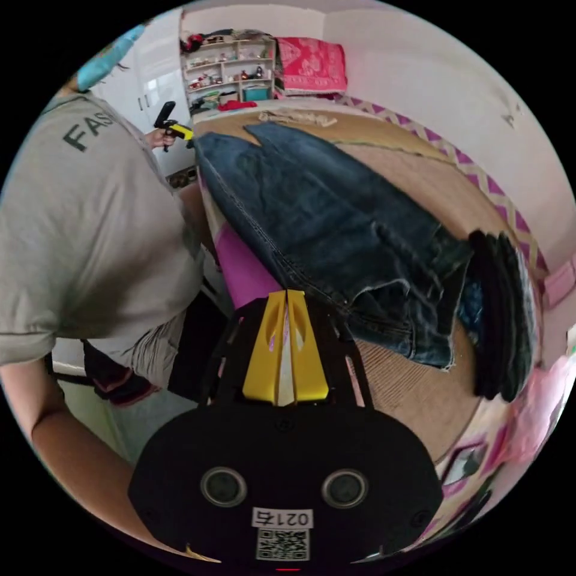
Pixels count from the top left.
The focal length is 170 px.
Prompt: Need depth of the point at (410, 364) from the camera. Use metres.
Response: 0.341

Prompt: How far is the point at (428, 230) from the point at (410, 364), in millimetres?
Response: 452

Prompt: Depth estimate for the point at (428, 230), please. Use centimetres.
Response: 45.3

